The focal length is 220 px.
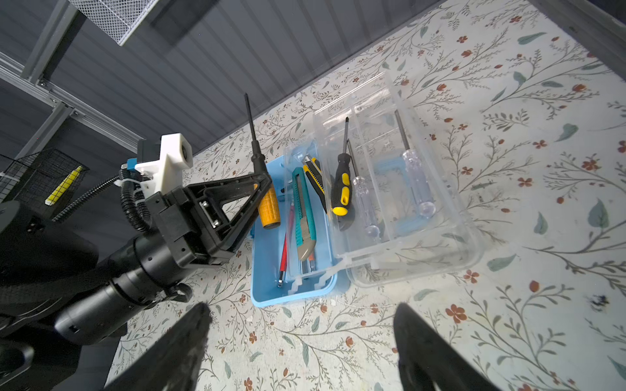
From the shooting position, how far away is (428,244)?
0.31 meters

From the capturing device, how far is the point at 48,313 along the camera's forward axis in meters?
0.16

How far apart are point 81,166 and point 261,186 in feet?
2.15

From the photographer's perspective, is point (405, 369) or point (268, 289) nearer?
point (405, 369)

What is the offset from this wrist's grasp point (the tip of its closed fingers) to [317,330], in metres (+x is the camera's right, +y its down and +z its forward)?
(0.025, 0.156, 0.251)

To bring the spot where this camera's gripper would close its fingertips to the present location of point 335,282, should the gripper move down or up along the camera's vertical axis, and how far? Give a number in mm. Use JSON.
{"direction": "down", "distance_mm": 63}

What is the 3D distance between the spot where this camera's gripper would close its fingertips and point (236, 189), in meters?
0.16

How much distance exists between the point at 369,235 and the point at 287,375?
0.26 m

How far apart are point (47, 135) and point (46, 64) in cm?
18.6

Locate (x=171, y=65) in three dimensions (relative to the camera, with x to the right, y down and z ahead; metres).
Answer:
(-0.383, -0.345, 0.643)

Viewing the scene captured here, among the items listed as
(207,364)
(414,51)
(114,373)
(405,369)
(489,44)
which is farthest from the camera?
(114,373)

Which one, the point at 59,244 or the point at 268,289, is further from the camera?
the point at 268,289

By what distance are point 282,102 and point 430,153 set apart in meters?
0.50

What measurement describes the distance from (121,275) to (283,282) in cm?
27.2

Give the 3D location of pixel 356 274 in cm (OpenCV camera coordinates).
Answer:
(8.7, 12.4, 34.7)

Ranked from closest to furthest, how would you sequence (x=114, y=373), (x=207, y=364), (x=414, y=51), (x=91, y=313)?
1. (x=91, y=313)
2. (x=207, y=364)
3. (x=414, y=51)
4. (x=114, y=373)

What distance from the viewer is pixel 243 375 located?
1.252ft

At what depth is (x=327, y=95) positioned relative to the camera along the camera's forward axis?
0.58 metres

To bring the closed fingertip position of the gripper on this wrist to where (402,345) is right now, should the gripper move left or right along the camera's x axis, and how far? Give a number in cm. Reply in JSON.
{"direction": "right", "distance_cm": 4.1}

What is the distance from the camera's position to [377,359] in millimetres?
288

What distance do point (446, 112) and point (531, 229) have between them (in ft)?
0.69

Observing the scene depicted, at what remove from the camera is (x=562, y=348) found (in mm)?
212

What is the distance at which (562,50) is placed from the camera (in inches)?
12.53

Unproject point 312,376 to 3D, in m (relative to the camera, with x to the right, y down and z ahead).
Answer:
(0.015, 0.256, 0.321)

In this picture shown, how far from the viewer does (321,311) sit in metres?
0.35

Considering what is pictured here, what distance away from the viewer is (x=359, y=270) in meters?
0.35

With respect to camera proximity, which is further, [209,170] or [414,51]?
[209,170]
